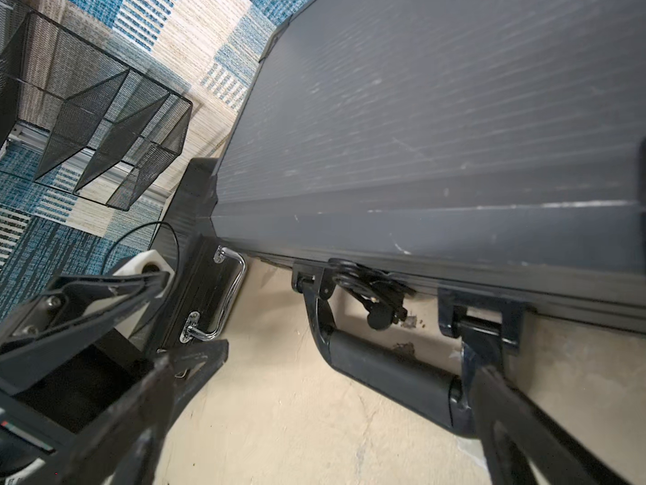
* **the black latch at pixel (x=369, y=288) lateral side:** right
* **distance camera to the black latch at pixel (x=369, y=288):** 164 mm
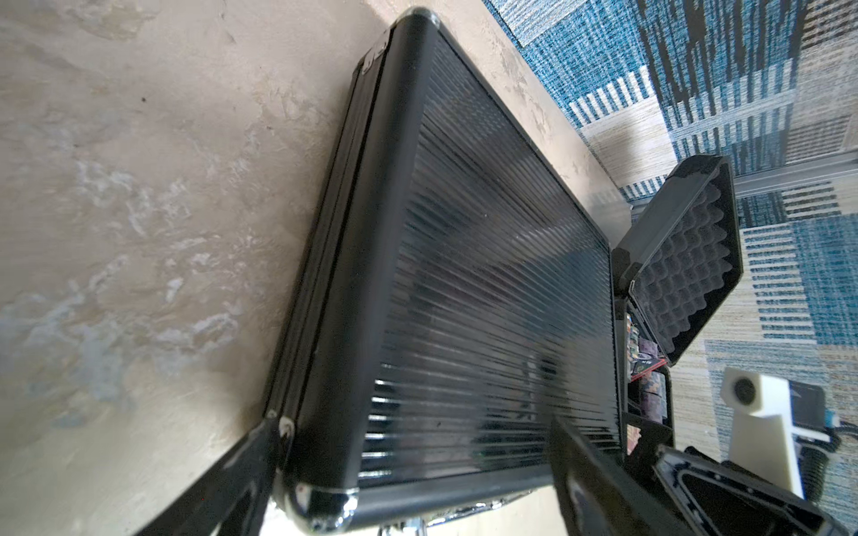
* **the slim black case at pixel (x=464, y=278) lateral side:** right
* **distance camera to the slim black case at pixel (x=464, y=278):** 148 mm
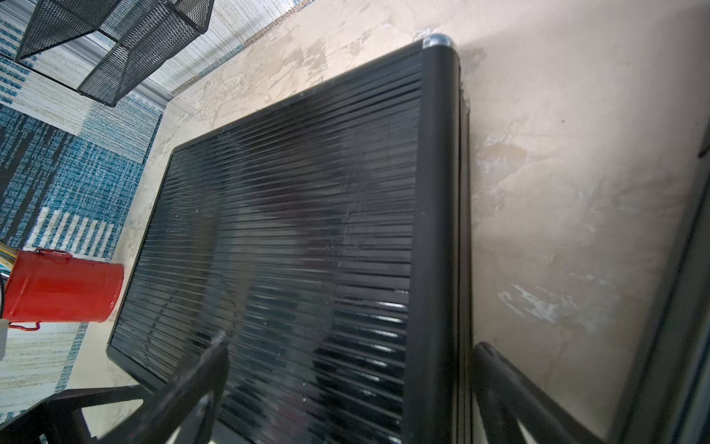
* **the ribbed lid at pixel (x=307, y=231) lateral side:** left
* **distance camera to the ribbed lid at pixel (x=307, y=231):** 148 mm
